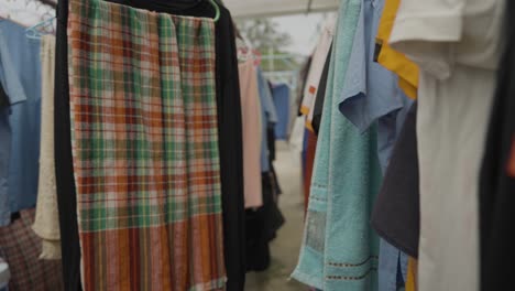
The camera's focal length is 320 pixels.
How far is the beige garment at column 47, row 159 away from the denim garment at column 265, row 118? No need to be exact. approximately 4 feet
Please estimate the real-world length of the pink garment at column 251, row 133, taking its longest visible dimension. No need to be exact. approximately 2 feet
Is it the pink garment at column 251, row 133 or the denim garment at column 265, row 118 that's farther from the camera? the denim garment
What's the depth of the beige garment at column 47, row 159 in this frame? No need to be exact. approximately 4 feet
